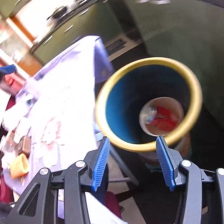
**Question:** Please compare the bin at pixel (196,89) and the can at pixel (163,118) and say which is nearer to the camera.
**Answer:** the bin

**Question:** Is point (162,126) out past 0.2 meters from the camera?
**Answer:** yep

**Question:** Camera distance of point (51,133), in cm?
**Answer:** roughly 29.1 centimeters

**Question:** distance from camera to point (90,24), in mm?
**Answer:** roughly 1472 millimeters

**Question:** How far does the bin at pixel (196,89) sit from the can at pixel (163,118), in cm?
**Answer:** roughly 17.2 centimeters

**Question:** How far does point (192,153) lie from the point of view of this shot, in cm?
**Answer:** roughly 61.7 centimeters

